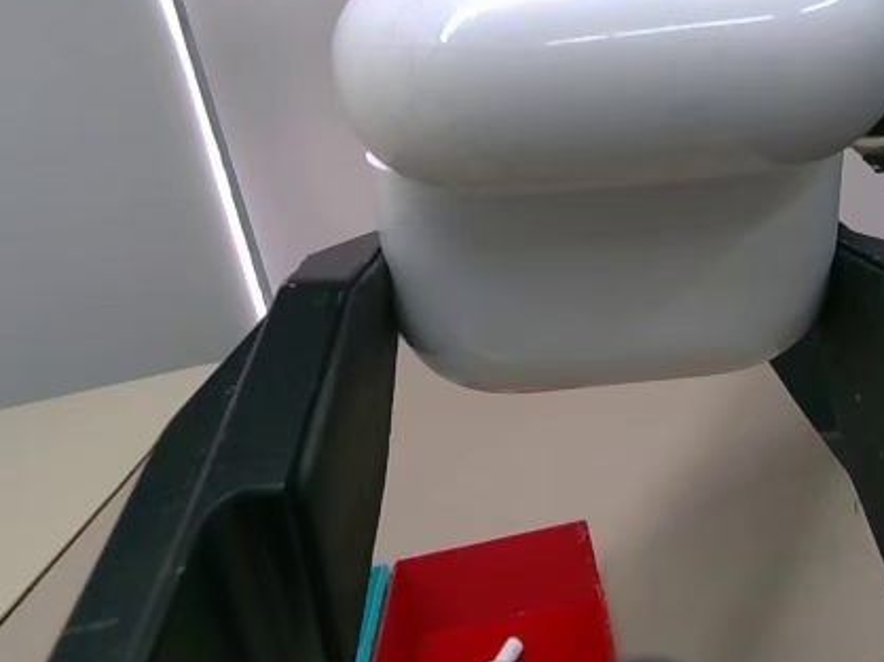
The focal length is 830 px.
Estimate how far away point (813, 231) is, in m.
0.08
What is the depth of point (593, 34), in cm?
6.8
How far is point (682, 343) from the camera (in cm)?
8.9
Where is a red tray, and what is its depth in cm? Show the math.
Location: (527, 586)
Endpoints: (385, 605), (605, 605)
Apparent size = 605 - 385 = 220 px
Actual size ≈ 7.6 cm
Distance from the camera = focal length * actual size / apparent size = 830 * 7.6 / 220 = 28.7 cm
